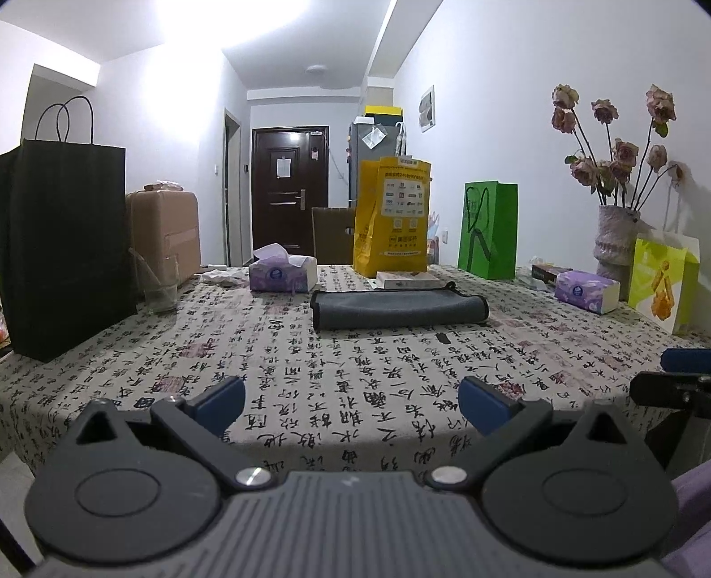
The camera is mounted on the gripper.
- Estimate how far from the lens the spot at pixel (330, 32) is. Use mm.
- 2671 mm
- Which one is closer up, the spot at pixel (164, 43) or the spot at pixel (218, 287)?
- the spot at pixel (218, 287)
- Depth reading at the spot at pixel (588, 89)? Use mm.
- 778 mm
- please estimate depth for the spot at pixel (224, 55)
Use mm.
- 2966 mm
- does the spot at pixel (437, 532) exceed 100 mm in distance from the camera
- no
- For this image, determine the depth of the spot at pixel (579, 424). Use mm.
- 69 mm
- Estimate the real-world distance between the spot at pixel (579, 424) and the spot at pixel (330, 32). Use mm.
- 3736 mm
